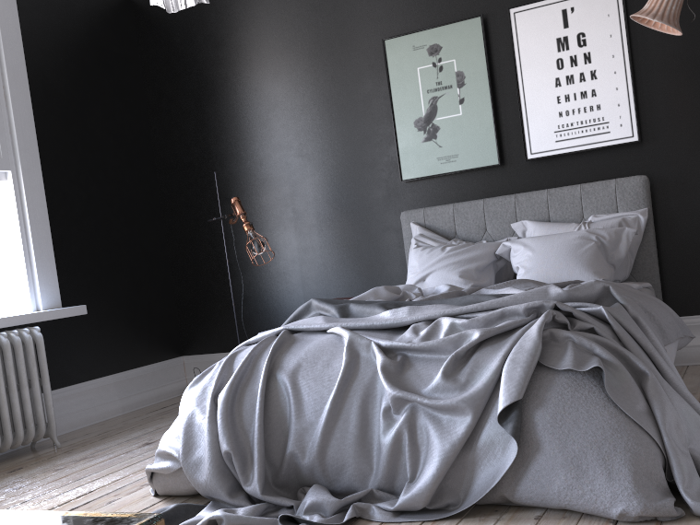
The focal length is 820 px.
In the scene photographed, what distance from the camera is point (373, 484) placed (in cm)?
324

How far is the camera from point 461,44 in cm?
590

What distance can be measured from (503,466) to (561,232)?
2.70 m

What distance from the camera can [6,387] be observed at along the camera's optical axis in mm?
5306

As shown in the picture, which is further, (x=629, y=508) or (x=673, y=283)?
(x=673, y=283)

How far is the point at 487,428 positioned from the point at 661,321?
5.64 feet

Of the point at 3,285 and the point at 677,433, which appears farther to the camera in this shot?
the point at 3,285

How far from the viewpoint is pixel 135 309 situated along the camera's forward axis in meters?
6.86

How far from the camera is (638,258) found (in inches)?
209

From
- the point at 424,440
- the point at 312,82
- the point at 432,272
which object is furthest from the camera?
the point at 312,82

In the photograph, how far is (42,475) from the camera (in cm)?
471

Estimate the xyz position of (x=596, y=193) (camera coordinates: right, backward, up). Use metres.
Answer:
(1.65, -5.42, 0.46)

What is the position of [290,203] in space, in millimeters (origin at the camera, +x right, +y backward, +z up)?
(-484, -6699, 481)

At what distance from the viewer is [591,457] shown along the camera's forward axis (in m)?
2.78

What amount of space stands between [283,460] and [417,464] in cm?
61

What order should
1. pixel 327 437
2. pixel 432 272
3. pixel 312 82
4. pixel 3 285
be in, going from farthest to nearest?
pixel 312 82, pixel 3 285, pixel 432 272, pixel 327 437

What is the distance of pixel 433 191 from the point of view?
6.12 m

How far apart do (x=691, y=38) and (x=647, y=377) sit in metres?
3.14

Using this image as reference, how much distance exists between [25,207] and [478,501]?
4130mm

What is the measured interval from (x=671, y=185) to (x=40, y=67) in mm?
4640

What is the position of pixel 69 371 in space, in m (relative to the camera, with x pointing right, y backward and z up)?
(-2.08, -6.17, -0.82)

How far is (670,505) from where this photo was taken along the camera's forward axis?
263 centimetres

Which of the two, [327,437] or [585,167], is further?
[585,167]
